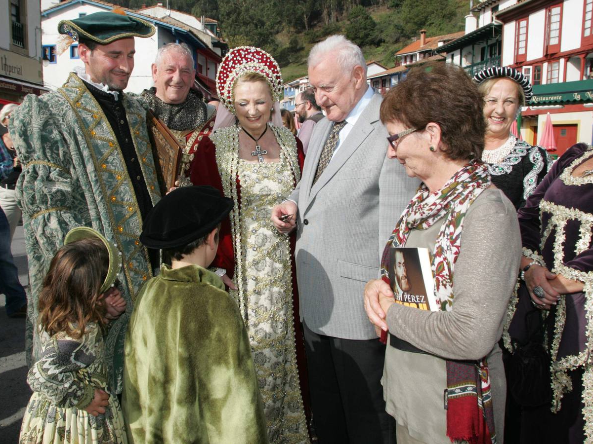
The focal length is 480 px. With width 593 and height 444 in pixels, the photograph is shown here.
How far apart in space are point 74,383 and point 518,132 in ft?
18.9

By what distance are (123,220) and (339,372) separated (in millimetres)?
1422

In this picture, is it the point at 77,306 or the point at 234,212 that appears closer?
the point at 77,306

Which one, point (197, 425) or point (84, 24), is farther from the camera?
point (84, 24)

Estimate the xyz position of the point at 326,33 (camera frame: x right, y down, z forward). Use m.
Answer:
(4.76, -29.86, 75.96)

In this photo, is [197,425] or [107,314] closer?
[197,425]

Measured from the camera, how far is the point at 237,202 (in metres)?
2.97

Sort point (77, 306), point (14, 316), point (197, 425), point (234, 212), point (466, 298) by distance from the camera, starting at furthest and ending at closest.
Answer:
point (14, 316) → point (234, 212) → point (77, 306) → point (197, 425) → point (466, 298)

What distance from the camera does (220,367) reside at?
5.86ft

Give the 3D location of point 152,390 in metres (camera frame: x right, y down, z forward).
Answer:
(-0.54, 0.64, 1.83)

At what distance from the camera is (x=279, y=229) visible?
8.99ft

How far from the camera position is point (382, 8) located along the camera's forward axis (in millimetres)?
78747

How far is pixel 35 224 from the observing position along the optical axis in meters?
2.29

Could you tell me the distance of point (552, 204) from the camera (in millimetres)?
2358

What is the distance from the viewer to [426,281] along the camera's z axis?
65.7 inches

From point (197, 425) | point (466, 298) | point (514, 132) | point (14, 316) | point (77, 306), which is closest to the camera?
point (466, 298)

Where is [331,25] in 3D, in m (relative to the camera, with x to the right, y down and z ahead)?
(5.89, -32.62, 79.61)

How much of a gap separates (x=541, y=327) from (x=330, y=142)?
1469 mm

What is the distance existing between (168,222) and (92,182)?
90cm

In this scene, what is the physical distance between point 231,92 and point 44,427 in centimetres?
205

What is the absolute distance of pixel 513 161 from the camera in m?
2.96

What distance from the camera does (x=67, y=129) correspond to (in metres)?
2.48

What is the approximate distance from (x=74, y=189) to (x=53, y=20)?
1316 inches
